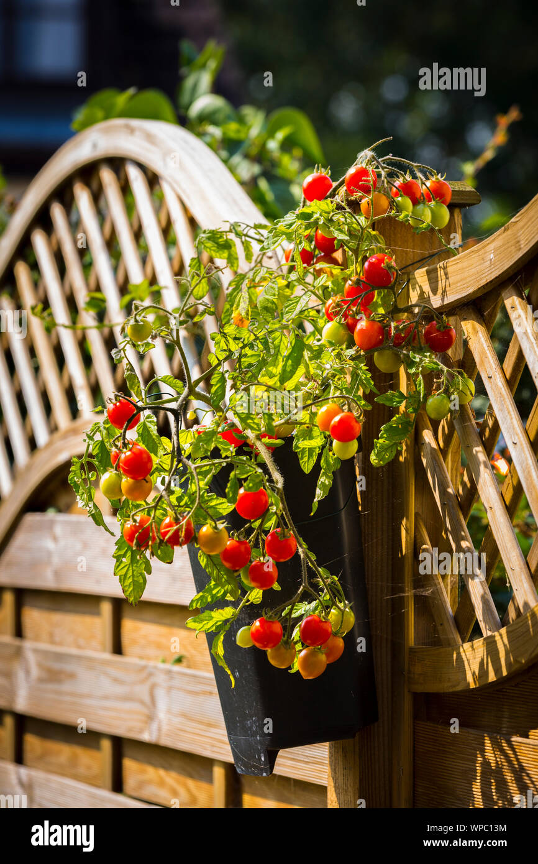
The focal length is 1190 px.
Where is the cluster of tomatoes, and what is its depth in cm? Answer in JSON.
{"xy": [383, 203], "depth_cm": 103.3}
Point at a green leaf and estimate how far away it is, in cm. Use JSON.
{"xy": [130, 570], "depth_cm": 95.9}
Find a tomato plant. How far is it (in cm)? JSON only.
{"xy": [263, 361], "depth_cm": 100.6}
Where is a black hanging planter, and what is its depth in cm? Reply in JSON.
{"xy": [279, 690], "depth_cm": 107.3}
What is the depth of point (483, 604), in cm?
104.3
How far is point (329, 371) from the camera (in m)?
0.999
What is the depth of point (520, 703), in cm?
103.3
